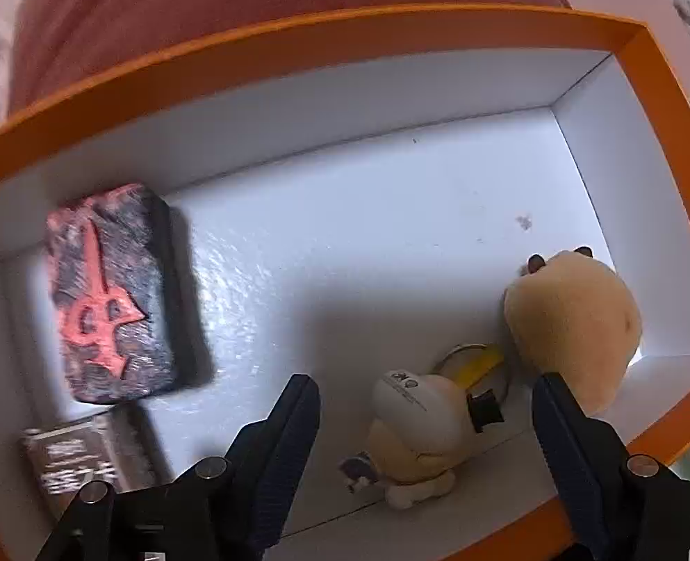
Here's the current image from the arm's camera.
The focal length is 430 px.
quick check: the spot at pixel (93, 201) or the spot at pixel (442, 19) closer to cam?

the spot at pixel (442, 19)

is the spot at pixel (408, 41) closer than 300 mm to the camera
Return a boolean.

true

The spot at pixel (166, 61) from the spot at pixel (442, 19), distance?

75 mm

